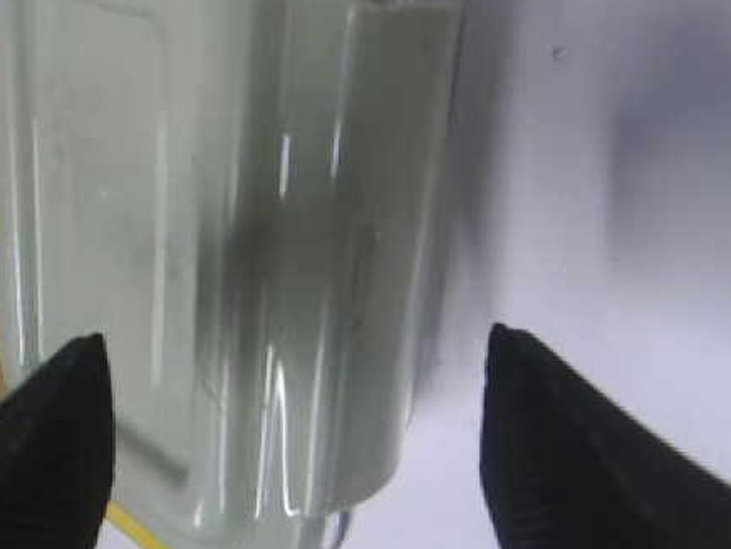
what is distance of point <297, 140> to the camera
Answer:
Close to 118 millimetres.
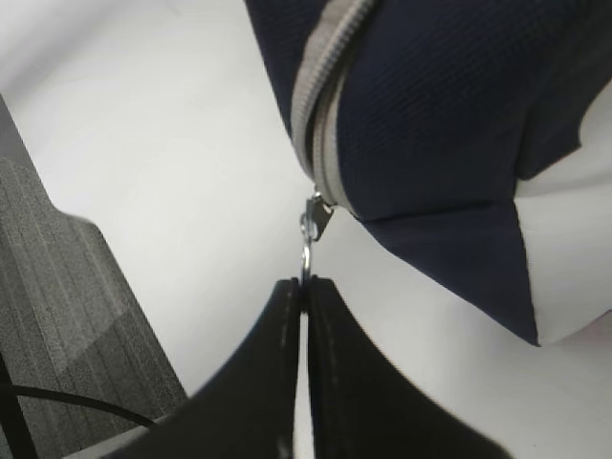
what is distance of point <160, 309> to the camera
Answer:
Close to 305 millimetres.
